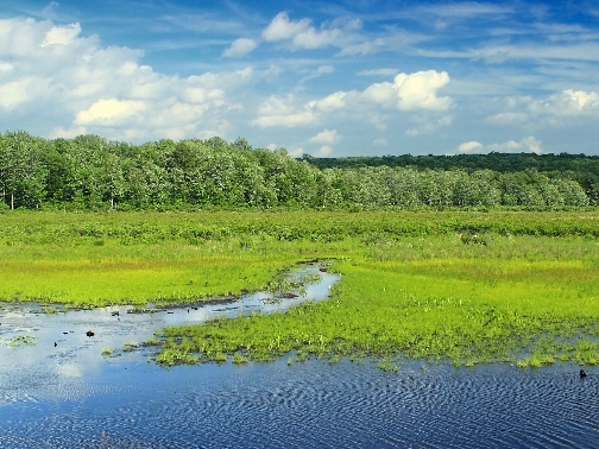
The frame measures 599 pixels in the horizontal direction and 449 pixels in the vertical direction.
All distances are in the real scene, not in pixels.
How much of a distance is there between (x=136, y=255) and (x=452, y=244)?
2435 cm

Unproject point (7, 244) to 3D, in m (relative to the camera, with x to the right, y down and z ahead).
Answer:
(-23.32, 1.63, 65.67)

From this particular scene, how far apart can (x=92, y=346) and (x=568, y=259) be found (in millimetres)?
35482

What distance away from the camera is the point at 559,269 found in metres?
48.7

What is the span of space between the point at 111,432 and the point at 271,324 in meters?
13.0

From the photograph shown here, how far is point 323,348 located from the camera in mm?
27683

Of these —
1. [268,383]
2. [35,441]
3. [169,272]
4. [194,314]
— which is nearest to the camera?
[35,441]

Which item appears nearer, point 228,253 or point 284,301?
point 284,301

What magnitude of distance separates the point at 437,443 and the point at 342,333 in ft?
39.8

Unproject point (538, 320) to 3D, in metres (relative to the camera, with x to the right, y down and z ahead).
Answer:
(9.78, 3.91, 32.56)

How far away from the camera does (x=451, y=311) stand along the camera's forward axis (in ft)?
111

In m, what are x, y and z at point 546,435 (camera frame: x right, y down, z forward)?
(5.76, 4.93, 18.48)

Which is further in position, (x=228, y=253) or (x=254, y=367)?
(x=228, y=253)

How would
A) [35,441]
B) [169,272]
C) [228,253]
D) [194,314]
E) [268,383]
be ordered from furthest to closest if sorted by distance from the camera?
[228,253], [169,272], [194,314], [268,383], [35,441]

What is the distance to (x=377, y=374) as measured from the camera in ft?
79.5

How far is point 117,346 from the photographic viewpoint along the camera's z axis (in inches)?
1147

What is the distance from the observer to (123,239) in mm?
70078

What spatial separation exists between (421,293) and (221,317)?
10.3 meters

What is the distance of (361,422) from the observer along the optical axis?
774 inches

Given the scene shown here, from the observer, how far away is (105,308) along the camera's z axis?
37.9m

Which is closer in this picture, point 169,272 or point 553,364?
point 553,364

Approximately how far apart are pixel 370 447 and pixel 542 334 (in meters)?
14.5

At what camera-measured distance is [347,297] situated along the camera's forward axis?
124 ft
